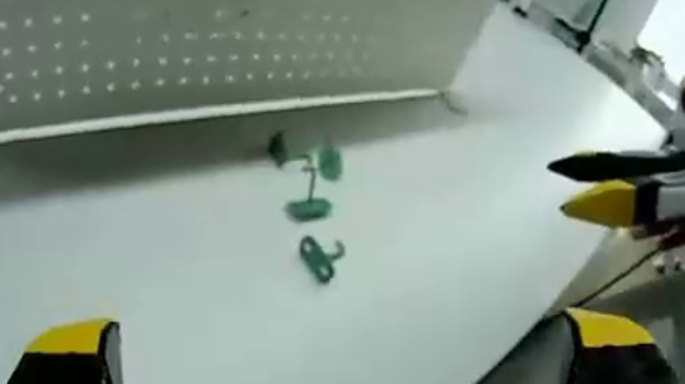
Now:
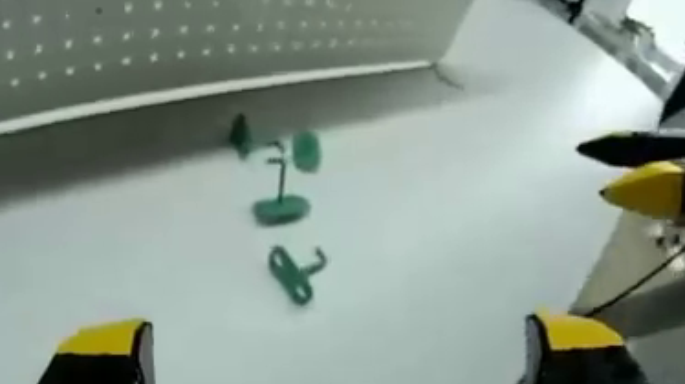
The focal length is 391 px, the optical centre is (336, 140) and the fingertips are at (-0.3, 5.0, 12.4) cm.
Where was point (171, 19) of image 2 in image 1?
[222, 47]
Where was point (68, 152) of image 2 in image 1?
[131, 154]
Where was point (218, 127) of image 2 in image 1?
[259, 140]
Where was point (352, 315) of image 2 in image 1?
[366, 296]
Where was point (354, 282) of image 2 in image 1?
[370, 274]
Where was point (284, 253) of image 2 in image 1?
[313, 241]
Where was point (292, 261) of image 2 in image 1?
[319, 247]
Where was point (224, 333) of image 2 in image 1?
[261, 305]
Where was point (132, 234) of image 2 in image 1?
[187, 224]
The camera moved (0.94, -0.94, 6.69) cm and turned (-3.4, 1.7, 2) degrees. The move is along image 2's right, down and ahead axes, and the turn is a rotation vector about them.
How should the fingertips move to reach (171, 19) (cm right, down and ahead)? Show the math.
Match in image 1: (222, 47)
Lens distortion: too large to triangulate
Depth by eye ≈ 29.7 cm
Right of the camera ≈ -13.9 cm
Down from the camera ≈ -10.3 cm
Offset = (right, down, depth) − fingertips = (-13.9, -10.3, 29.7) − (-0.3, 5.0, 12.4) = (-13.6, -15.3, 17.3) cm
Would closing now pinch that exact spot? no
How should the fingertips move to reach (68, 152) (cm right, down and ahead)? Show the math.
Match in image 1: (131, 154)
Lens distortion: too large to triangulate
Depth by eye ≈ 26.6 cm
Right of the camera ≈ -22.0 cm
Down from the camera ≈ 1.0 cm
Offset = (right, down, depth) − fingertips = (-22.0, 1.0, 26.6) − (-0.3, 5.0, 12.4) = (-21.7, -4.0, 14.2) cm
Would closing now pinch that exact spot? no
